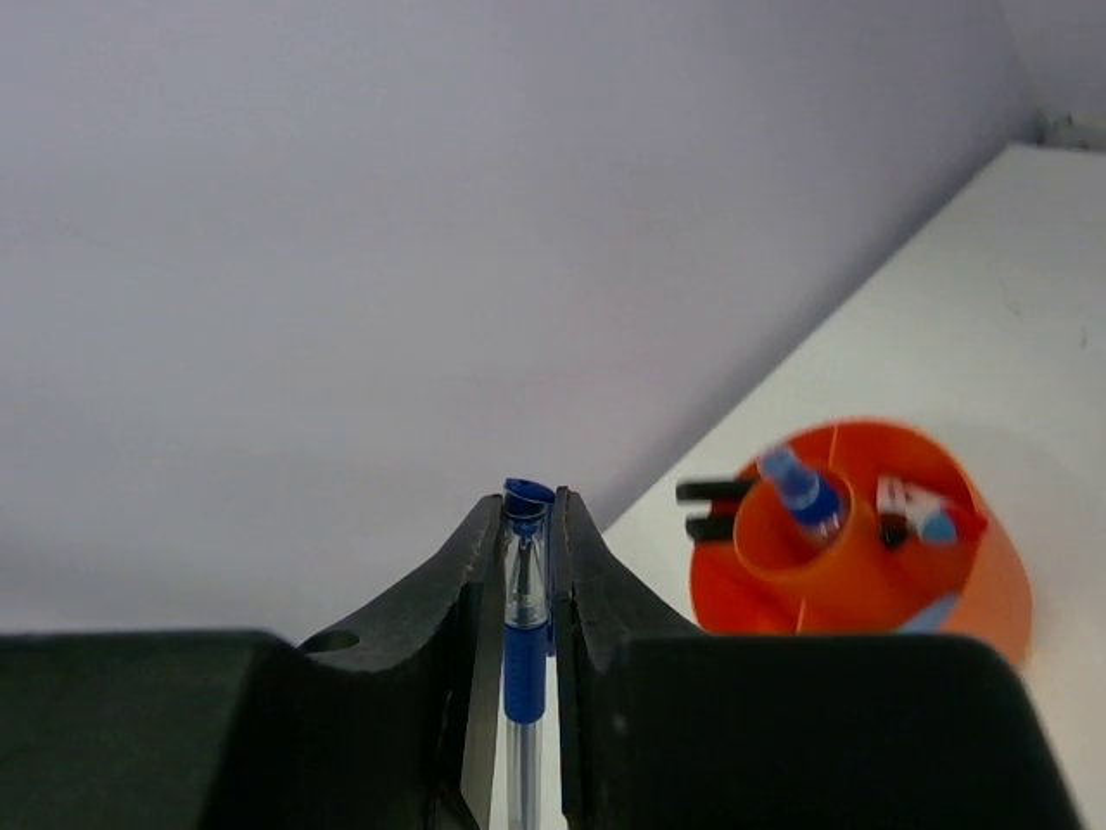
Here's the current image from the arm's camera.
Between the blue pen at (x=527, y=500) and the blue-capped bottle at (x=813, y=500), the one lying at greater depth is the blue-capped bottle.
